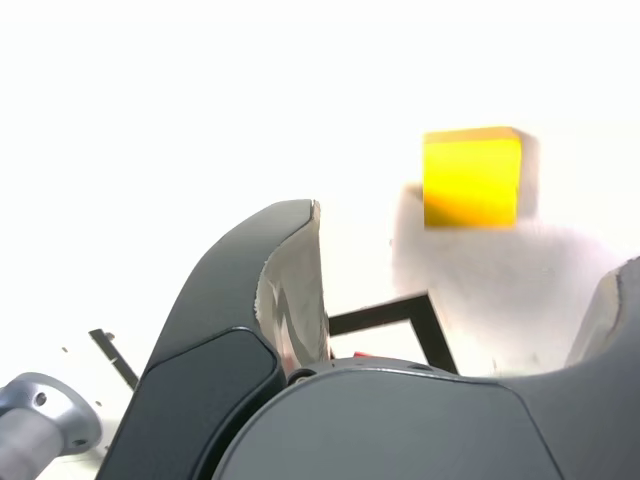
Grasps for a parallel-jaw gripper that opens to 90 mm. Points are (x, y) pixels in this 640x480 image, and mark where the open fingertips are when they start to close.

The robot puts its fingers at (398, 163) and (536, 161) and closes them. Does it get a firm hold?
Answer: Yes

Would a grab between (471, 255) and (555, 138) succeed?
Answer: No

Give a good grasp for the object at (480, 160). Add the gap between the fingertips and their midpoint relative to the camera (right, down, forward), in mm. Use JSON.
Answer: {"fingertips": [[401, 177], [534, 170]], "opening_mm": 66, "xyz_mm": [77, -35, 203]}

